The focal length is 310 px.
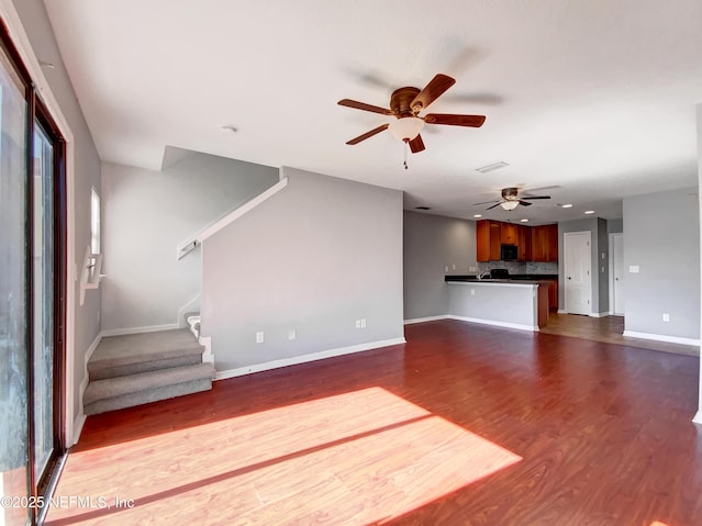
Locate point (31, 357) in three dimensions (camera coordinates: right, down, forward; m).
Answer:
(-1.57, 0.46, 1.53)

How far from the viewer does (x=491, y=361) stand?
13.4 feet

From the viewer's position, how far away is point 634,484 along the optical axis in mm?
1777

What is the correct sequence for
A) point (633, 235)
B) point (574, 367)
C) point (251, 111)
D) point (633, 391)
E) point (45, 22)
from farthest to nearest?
point (633, 235) > point (574, 367) > point (633, 391) > point (251, 111) > point (45, 22)

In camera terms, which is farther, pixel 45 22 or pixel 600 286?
pixel 600 286

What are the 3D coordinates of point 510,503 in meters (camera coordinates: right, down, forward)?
(0.84, 1.27, 1.65)

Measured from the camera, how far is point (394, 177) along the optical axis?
172 inches

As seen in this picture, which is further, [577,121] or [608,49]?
[577,121]

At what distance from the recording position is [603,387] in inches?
125

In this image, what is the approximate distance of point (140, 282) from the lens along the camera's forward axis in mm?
4205

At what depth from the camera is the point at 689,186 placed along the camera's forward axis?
465cm

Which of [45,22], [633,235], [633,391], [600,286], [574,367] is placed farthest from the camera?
[600,286]

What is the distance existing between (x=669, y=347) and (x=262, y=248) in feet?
19.9

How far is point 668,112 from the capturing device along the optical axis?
2482 mm

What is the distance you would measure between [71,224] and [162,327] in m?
2.49

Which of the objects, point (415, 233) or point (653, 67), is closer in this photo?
point (653, 67)

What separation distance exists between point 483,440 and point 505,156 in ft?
9.55

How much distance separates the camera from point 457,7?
1.50m

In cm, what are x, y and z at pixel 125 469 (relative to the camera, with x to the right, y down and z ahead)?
(-141, 129, 195)

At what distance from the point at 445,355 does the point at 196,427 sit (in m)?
3.22

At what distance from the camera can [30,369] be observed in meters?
1.51

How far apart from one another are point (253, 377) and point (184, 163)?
319cm

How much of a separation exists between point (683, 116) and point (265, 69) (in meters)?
3.33
